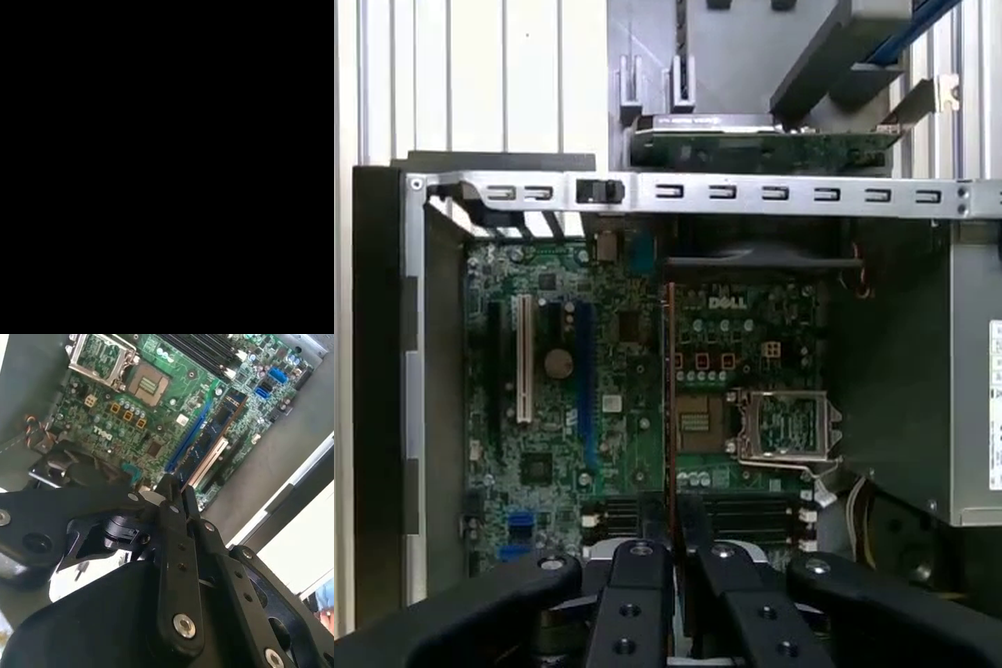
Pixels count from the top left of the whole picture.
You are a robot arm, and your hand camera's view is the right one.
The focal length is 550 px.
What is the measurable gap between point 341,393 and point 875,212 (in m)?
0.36

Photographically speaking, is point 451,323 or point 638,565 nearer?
point 638,565

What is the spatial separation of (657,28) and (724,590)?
0.39 m

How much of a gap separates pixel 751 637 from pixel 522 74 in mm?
399

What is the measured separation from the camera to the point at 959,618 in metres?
0.09

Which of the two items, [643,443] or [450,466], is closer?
[450,466]

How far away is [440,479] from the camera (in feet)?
1.05

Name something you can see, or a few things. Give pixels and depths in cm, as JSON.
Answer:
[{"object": "bare processor socket", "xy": [786, 424], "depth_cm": 39.5}]

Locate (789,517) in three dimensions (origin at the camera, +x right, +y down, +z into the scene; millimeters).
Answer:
(85, 128, 389)

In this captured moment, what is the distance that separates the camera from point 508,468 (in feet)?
1.23

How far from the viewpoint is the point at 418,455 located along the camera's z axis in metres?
0.22

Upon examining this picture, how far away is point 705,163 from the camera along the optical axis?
14.26 inches

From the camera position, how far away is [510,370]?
37.0cm

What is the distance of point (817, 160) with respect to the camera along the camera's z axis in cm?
36.5

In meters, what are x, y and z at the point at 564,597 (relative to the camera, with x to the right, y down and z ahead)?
(-0.020, 0.051, 0.103)

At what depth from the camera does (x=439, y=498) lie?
315 millimetres

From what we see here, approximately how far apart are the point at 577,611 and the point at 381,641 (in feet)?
0.12
